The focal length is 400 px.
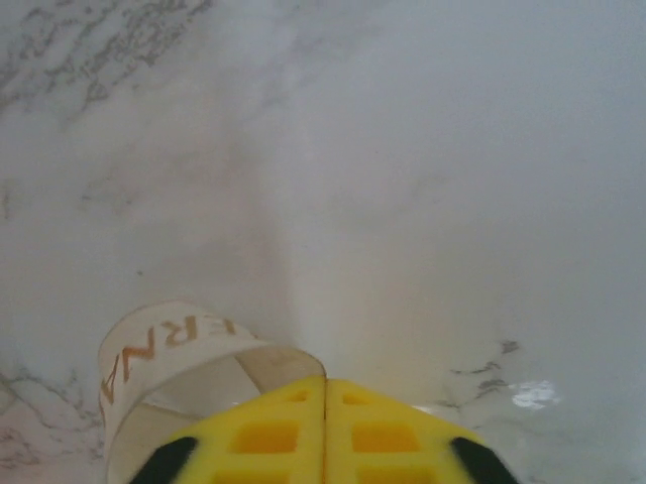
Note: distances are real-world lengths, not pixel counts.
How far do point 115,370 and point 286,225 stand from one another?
59mm

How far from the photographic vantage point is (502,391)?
3.51 inches

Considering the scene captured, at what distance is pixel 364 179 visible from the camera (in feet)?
0.27

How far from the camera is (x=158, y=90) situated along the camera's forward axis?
0.281 ft

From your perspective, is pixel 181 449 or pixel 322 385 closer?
pixel 181 449

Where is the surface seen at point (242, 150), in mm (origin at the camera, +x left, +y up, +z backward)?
(17, 20, -86)

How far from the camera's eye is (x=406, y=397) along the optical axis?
9.5 cm

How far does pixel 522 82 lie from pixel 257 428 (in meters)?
0.08

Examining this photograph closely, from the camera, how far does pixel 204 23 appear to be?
0.262 ft

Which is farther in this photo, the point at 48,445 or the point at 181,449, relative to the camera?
the point at 48,445

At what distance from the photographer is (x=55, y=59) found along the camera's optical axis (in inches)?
3.49

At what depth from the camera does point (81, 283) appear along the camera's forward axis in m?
0.10

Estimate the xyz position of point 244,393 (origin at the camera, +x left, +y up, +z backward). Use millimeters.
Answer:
(21, -40, -106)

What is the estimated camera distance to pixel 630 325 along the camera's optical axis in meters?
0.08

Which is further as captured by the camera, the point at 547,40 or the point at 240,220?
the point at 240,220

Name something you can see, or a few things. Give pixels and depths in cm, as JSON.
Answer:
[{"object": "ribbon", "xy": [167, 338], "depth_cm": 9.5}]

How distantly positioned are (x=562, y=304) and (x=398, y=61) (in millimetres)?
59

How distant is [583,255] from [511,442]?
4.7 centimetres
